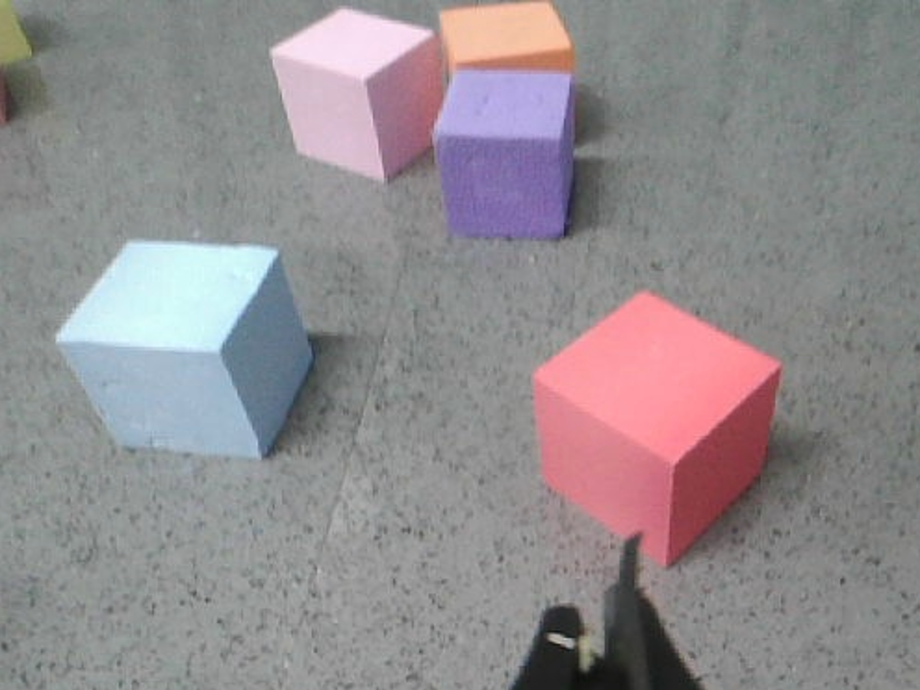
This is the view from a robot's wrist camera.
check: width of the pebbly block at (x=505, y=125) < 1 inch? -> no
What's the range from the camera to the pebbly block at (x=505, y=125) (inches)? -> ~16.6 inches
